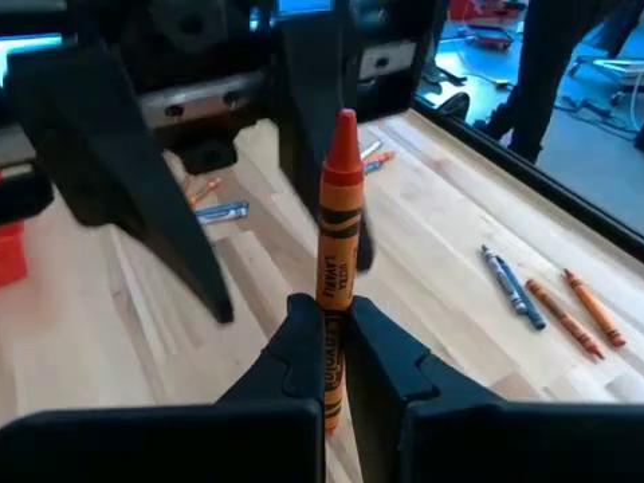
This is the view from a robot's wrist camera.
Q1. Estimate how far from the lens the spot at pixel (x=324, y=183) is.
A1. The camera sees the spot at pixel (x=324, y=183) at a depth of 3.3 inches.

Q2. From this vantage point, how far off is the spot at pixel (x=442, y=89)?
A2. The estimated depth of the spot at pixel (x=442, y=89) from the camera is 119.9 inches.

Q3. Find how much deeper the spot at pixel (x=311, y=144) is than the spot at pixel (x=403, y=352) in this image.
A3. The spot at pixel (x=311, y=144) sits deeper in the scene than the spot at pixel (x=403, y=352), by 1.9 inches.

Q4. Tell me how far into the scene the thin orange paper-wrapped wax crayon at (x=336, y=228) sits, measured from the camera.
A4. The thin orange paper-wrapped wax crayon at (x=336, y=228) is at a depth of 3.4 inches.

